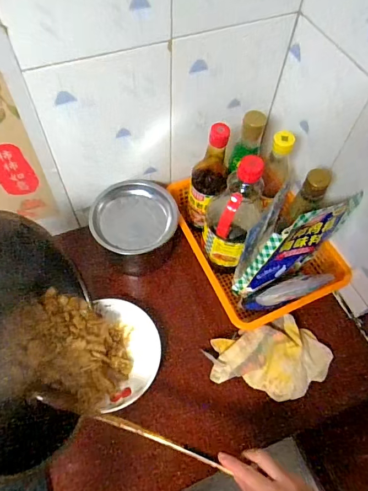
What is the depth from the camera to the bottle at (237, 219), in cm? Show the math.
Edge pixels: (260, 157), (210, 261)
Real size parallel to the image plane ~ 19.3 cm
Apparent size = sqrt((260 - 210)**2 + (261 - 157)**2) = 115 px
Focal length ~ 370 px
Distance from the camera = focal length * real size / apparent size = 370 * 19.3 / 115 = 62.1 cm
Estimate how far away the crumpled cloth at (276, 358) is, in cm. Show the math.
Edge pixels: (203, 353), (332, 353)
Real size parallel to the image plane ~ 21.3 cm
Apparent size = 332 - 203 = 129 px
Distance from the camera = focal length * real size / apparent size = 370 * 21.3 / 129 = 61.1 cm
